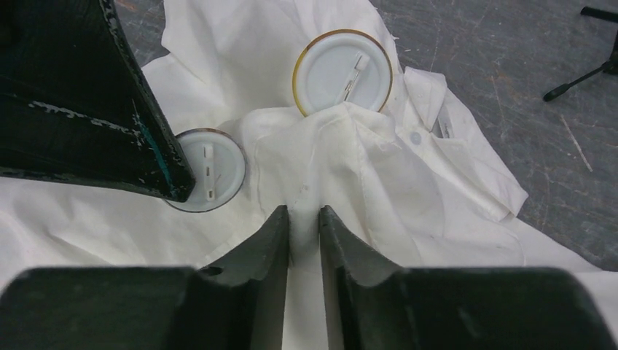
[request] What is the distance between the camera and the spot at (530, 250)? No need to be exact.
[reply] 28 cm.
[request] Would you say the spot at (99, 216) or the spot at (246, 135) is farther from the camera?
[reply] The spot at (99, 216).
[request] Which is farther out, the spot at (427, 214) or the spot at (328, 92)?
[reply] The spot at (427, 214).
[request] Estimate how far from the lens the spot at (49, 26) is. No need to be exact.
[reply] 9 cm.
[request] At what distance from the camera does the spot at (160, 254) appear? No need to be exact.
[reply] 21 cm.
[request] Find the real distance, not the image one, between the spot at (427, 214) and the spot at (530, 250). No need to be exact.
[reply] 13 cm.
